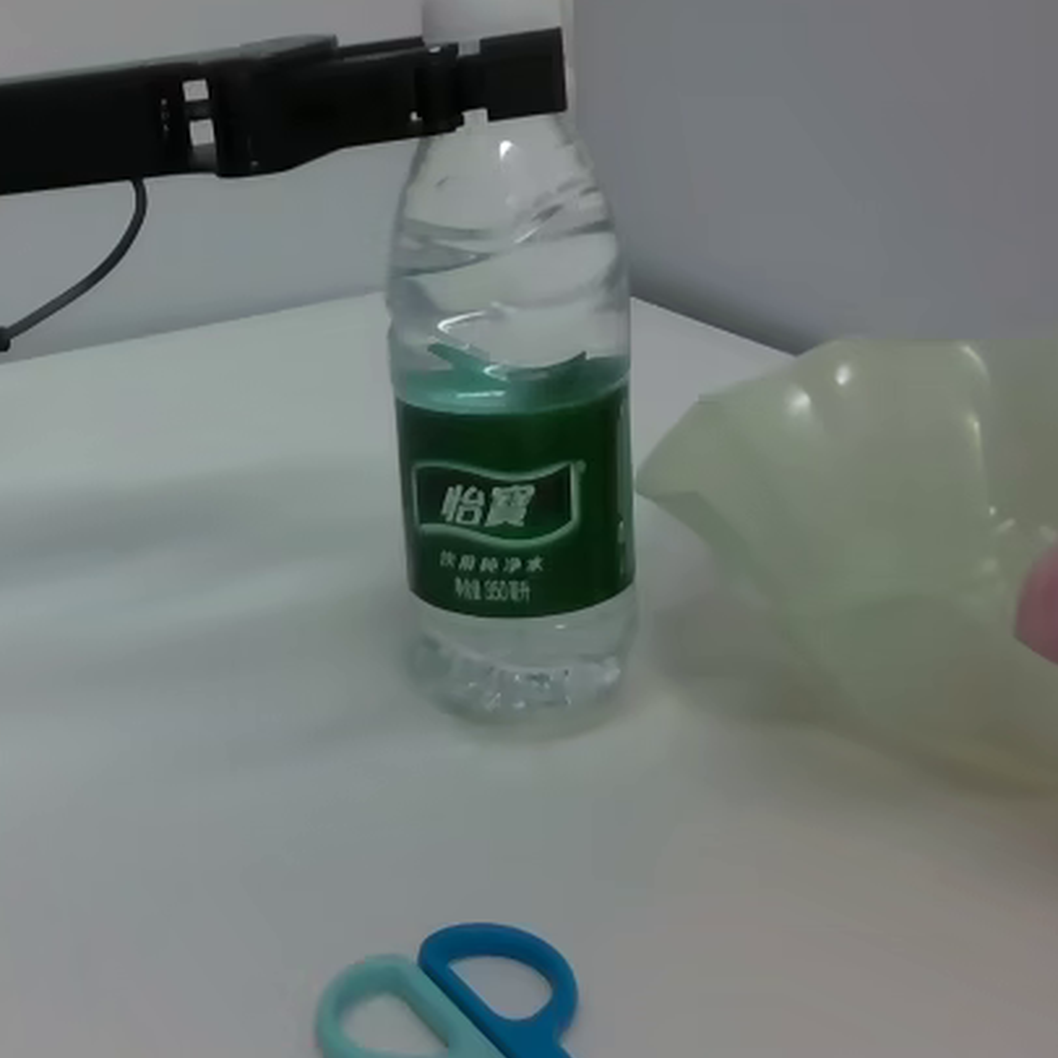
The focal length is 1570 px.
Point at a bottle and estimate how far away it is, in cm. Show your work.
Position in the image: (509, 285)
Edge pixels: (505, 120), (517, 719)
Size in pixels = √((517 - 505)² + (719 - 120)²) = 599 px
Actual size ≈ 15.4 cm
Depth = focal length · actual size / size in pixels = 1570 · 15.4 / 599 = 40.4 cm
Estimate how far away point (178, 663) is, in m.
0.464
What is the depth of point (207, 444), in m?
0.638
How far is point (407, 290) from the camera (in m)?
0.385
